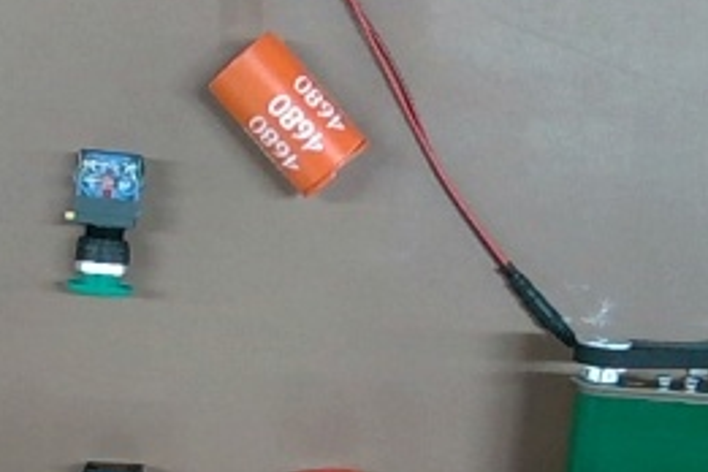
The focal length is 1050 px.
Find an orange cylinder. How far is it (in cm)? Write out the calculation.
Location: (267, 88)
Endpoints: (237, 55), (337, 173)
Span in pixels = sqrt((337 - 237)^2 + (173 - 55)^2) = 155 px
Real span: about 7.9 cm
Depth = focal length * real span / span in pixels = 1050 * 7.9 / 155 = 53.5 cm
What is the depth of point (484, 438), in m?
0.605
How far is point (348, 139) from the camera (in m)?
0.544
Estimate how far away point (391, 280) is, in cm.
59.4
